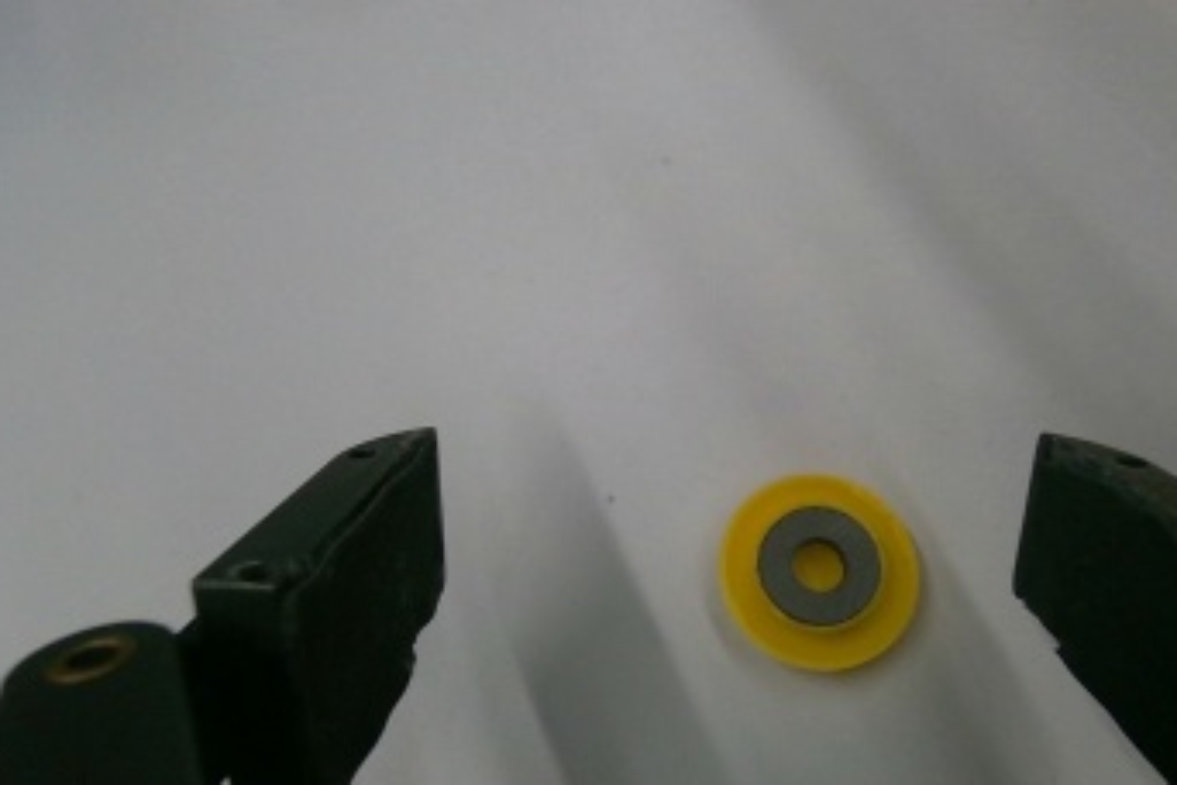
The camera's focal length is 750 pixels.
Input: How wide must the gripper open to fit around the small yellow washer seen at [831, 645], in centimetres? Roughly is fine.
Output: ~3 centimetres
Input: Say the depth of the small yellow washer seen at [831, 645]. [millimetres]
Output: ~109 millimetres
